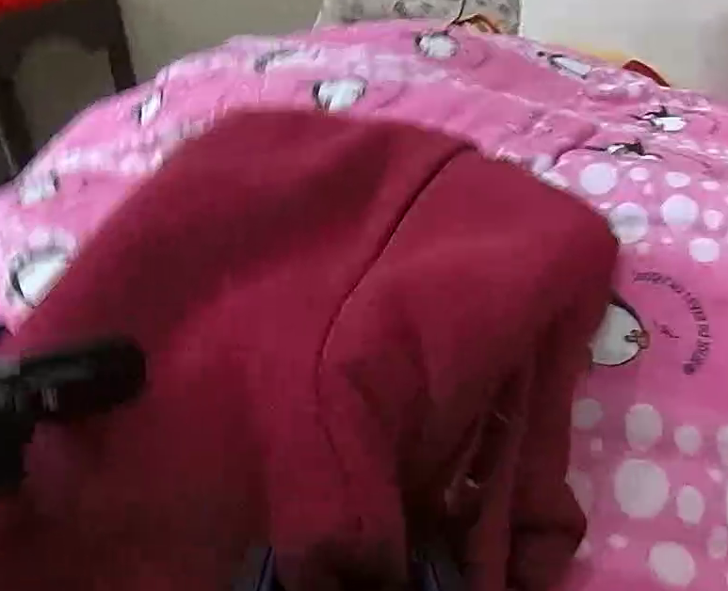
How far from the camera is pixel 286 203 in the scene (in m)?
0.206

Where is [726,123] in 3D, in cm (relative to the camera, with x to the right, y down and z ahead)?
(26.5, -14.2, 36.1)

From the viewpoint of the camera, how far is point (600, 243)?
176mm

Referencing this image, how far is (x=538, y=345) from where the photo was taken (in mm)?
148

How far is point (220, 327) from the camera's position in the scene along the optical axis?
0.548ft

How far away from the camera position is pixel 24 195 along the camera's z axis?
1.230 ft

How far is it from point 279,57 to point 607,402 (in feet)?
1.308

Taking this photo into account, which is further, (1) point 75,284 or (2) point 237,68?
(2) point 237,68

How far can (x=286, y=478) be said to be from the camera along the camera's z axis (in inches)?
4.54

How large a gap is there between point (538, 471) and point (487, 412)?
22 mm

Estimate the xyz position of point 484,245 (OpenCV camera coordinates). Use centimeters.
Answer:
(3.4, -1.5, 16.3)

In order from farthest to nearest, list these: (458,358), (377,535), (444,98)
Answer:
(444,98)
(458,358)
(377,535)

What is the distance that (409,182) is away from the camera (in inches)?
8.25

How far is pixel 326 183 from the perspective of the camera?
21.1 cm

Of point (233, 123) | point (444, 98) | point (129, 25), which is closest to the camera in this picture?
point (233, 123)

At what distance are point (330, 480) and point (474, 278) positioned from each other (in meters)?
0.065

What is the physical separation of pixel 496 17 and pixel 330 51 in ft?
1.745

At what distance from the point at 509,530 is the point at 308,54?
427 mm

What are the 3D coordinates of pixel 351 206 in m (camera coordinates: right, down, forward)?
(-0.004, -0.032, 0.206)

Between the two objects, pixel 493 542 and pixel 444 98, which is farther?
pixel 444 98

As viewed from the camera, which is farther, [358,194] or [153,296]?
[358,194]

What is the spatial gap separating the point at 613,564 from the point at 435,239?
106 mm

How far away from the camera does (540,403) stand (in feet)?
0.489
